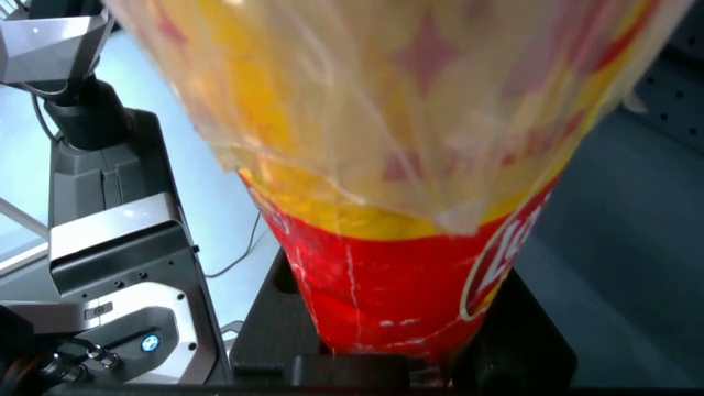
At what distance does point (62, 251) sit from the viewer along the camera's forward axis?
0.411m

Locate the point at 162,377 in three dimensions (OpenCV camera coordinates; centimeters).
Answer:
(-17.8, 17.3, 34.5)

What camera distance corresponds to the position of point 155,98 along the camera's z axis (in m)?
2.034

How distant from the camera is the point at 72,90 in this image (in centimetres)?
41.9

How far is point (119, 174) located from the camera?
1.610ft

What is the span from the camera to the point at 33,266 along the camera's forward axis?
4.919 ft

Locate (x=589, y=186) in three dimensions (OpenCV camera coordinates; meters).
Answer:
(0.211, -0.010, 0.311)

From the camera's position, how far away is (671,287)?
261 millimetres

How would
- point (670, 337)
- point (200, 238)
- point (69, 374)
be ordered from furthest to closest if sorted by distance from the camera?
1. point (200, 238)
2. point (69, 374)
3. point (670, 337)

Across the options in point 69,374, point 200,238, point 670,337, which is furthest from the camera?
point 200,238

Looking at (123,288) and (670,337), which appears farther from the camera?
(123,288)

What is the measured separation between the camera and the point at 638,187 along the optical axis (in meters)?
0.305

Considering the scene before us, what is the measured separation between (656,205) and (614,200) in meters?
0.031

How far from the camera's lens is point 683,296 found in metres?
0.256

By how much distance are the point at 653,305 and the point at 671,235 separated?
64 mm

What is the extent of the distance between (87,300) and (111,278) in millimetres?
32

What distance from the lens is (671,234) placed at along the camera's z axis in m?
0.281

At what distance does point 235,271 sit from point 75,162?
912mm

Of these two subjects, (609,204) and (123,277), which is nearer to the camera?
(609,204)

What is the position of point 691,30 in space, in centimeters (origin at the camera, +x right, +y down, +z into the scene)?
(27.8, -13.6, 28.8)

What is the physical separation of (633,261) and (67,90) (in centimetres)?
58.5

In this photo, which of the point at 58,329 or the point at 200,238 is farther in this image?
the point at 200,238

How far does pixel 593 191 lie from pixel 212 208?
1.456 meters
